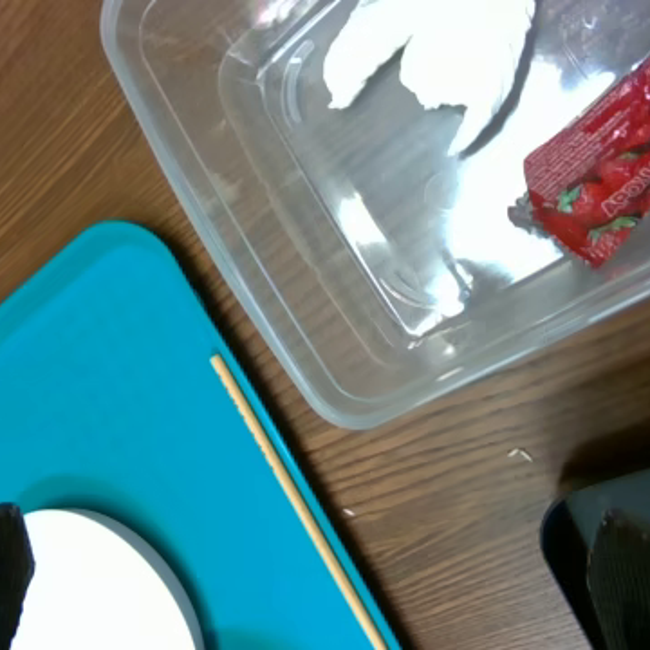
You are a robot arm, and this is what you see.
<question>Tell me the gap between the fingertips and the wooden stick.
(A) 174.2cm
(B) 46.9cm
(C) 90.4cm
(D) 24.4cm</question>
<answer>(D)</answer>
<question>Break down the path from the hand to the red wrapper into its three gripper-frame parts.
(A) 10.9cm to the left, 3.2cm down, 14.9cm forward
(B) 10.9cm to the left, 3.2cm up, 14.9cm forward
(C) 10.9cm to the right, 3.2cm up, 14.9cm forward
(D) 10.9cm to the right, 3.2cm down, 14.9cm forward</question>
<answer>(C)</answer>
